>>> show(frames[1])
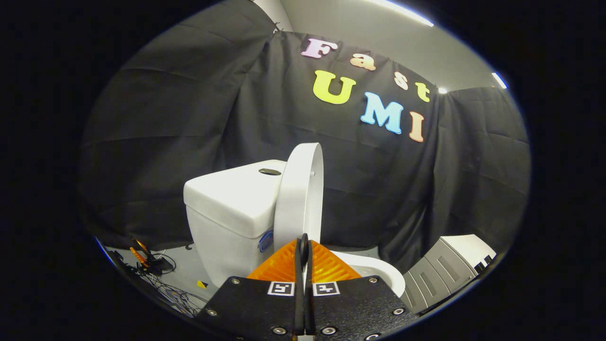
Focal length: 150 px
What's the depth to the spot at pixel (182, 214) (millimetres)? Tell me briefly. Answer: Estimated at 682 mm.
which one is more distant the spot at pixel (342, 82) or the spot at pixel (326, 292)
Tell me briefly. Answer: The spot at pixel (342, 82) lies farther out.
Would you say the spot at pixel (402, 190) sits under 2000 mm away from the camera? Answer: Yes
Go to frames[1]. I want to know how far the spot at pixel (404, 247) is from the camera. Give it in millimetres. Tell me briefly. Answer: I'd say 976 mm.
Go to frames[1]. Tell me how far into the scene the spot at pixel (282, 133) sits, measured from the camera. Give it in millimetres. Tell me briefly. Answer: Its depth is about 961 mm.
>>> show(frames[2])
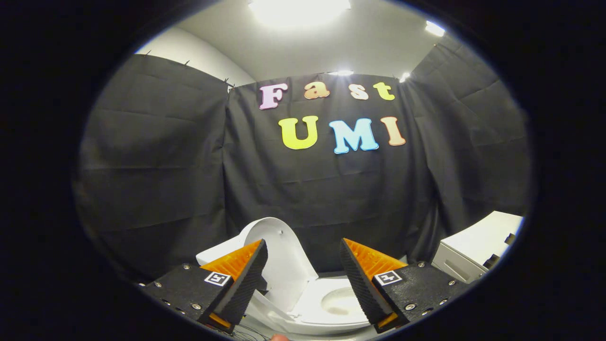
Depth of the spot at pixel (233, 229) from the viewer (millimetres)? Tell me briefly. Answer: I'd estimate 1032 mm.
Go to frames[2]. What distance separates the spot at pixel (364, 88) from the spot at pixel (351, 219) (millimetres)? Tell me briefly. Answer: About 1393 mm apart.
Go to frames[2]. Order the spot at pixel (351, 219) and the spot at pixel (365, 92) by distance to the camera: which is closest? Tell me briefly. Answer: The spot at pixel (351, 219) is closer to the camera.
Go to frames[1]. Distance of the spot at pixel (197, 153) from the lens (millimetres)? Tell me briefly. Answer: That's 732 mm.
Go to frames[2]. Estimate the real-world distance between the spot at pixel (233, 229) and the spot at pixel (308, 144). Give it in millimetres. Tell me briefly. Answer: 953 mm or so.
